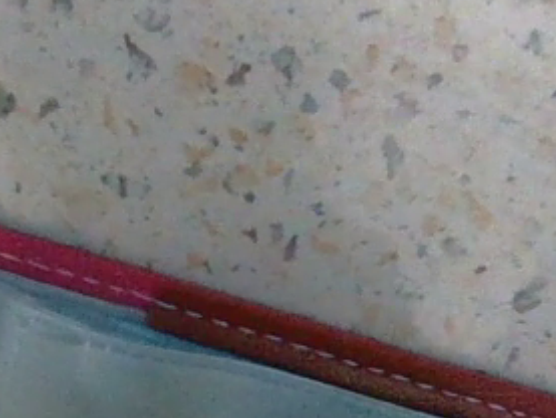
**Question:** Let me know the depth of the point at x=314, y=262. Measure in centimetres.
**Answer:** 8.9 centimetres

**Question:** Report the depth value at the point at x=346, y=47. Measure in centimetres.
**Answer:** 8.4 centimetres

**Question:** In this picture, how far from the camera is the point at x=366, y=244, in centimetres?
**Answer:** 8.9 centimetres

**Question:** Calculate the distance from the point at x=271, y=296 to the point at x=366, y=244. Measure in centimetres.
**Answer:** 1.2 centimetres

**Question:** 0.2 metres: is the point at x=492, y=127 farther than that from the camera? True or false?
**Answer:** false

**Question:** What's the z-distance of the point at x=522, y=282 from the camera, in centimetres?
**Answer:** 9.2 centimetres

